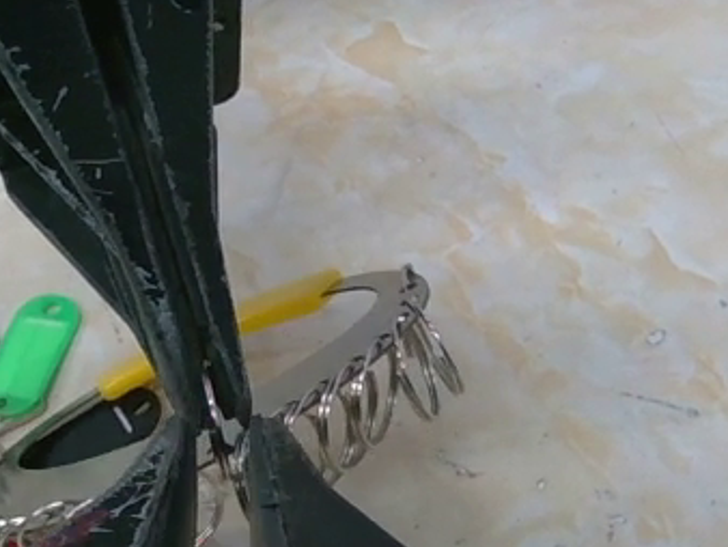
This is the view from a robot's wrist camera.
### what is distance of the spot at pixel (162, 481) to the camera
The spot at pixel (162, 481) sits about 0.105m away.

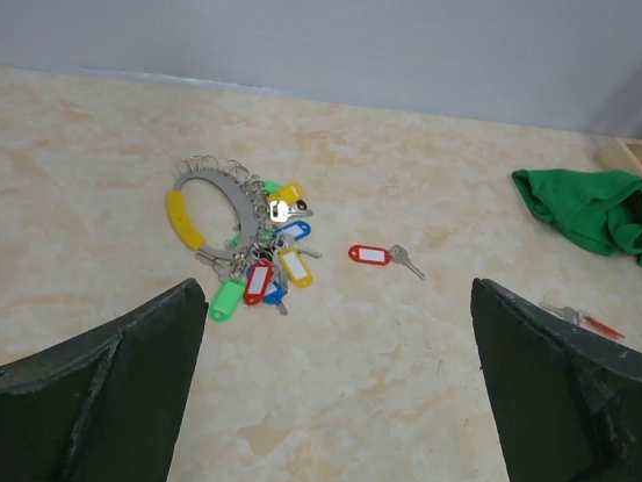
### what is distance of the spot at pixel (538, 198) to the camera
The spot at pixel (538, 198) sits about 0.619m away.

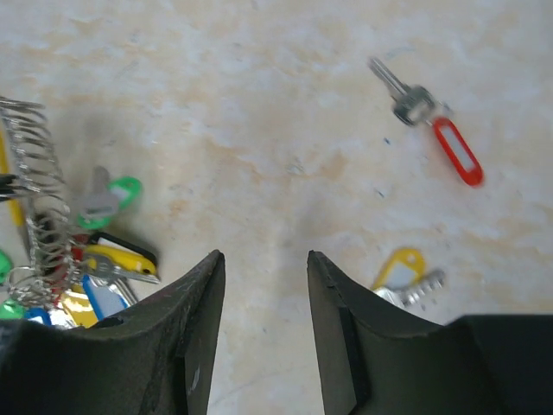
### what is distance of the spot at pixel (265, 232) to the camera
The spot at pixel (265, 232) sits about 0.231m away.

